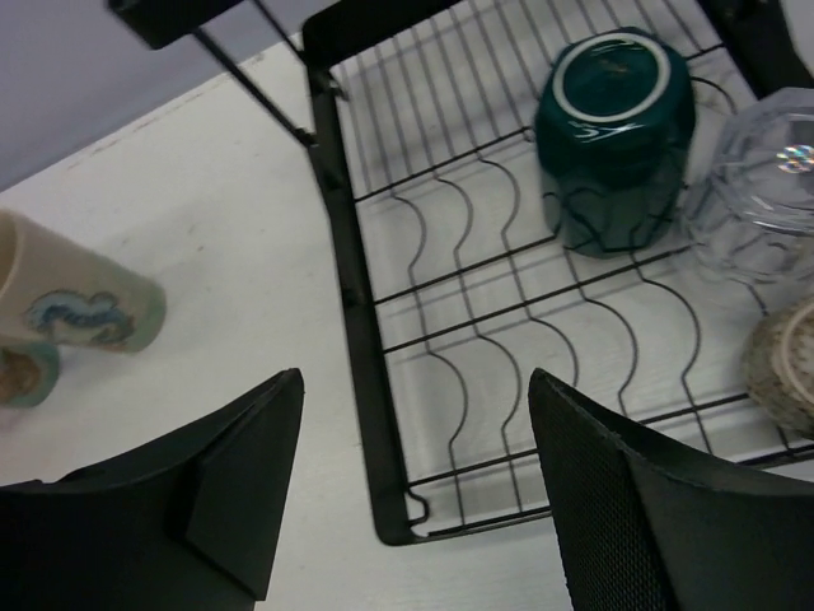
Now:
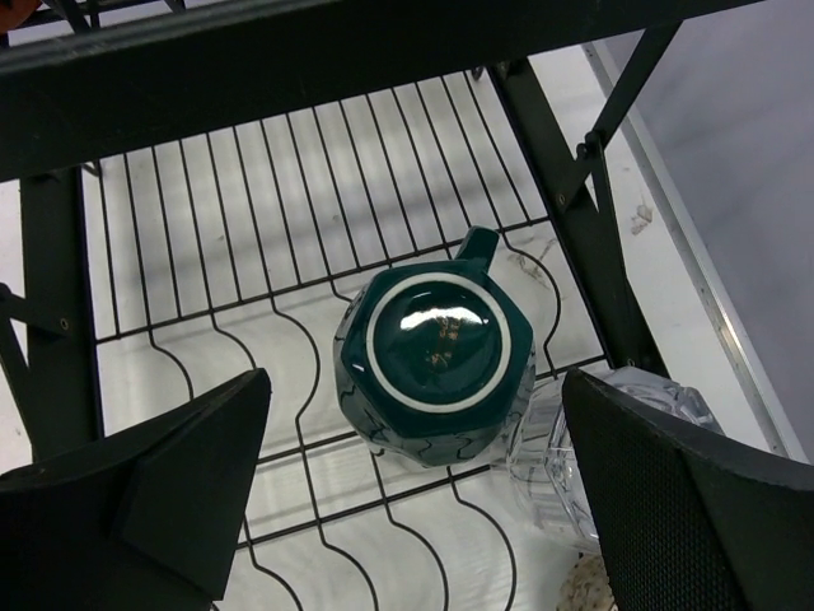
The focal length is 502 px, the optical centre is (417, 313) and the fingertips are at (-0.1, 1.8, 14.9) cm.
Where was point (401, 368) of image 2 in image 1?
[587, 100]
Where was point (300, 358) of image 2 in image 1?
[502, 190]
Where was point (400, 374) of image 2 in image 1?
[587, 104]
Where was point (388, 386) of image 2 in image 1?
[580, 114]
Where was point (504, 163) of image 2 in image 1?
[678, 16]
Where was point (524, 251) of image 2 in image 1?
[698, 80]
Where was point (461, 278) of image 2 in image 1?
[623, 34]
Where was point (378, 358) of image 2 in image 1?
[569, 99]
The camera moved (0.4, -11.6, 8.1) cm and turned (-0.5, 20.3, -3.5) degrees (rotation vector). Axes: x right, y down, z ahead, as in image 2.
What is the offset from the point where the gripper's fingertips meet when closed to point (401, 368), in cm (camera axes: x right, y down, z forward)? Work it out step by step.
Same point in image 1: (587, 100)
Lens distortion: small
With the camera's turn undone = (587, 100) rotated by (0.5, -20.3, 3.5) degrees = (415, 112)
Parallax in y = 112 - 368 = -256 px
Pixels from centre = 112 - 313 = -201 px
Depth = (focal length * move down - pixels from centre * move ahead) / parallax = (502 * (-11.6) - (-201) * 8.1) / (-256) = (-5823.2 - (-1628.1)) / (-256) = -4195.1 / (-256) = 16.4 cm
Right of the camera = (x - centre x) * depth / focal length = (401 - 417) * 16.4 / 502 = -0.5 cm
Down from the camera = (y - centre y) * depth / focal length = (368 - 313) * 16.4 / 502 = 1.8 cm
From the fingertips = (right, down, depth) - fingertips = (-0.5, 1.8, 16.4) - (-0.1, 1.8, 14.9) = (-0.4, 0.0, 1.5) cm
Would the fingertips close on that exact spot? maybe
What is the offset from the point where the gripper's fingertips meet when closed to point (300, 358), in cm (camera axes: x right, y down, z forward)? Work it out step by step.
Same point in image 1: (502, 190)
Lens distortion: small
With the camera's turn undone = (502, 190) rotated by (0.5, -20.3, 3.5) degrees = (330, 185)
Parallax in y = 185 - 358 = -173 px
Pixels from centre = 185 - 313 = -128 px
Depth = (focal length * move down - pixels from centre * move ahead) / parallax = (502 * (-11.6) - (-128) * 8.1) / (-173) = (-5823.2 - (-1036.8)) / (-173) = -4786.4 / (-173) = 27.7 cm
Right of the camera = (x - centre x) * depth / focal length = (300 - 417) * 27.7 / 502 = -6.5 cm
Down from the camera = (y - centre y) * depth / focal length = (358 - 313) * 27.7 / 502 = 2.5 cm
From the fingertips = (right, down, depth) - fingertips = (-6.5, 2.5, 27.7) - (-0.1, 1.8, 14.9) = (-6.4, 0.7, 12.8) cm
Would the fingertips close on that exact spot? no
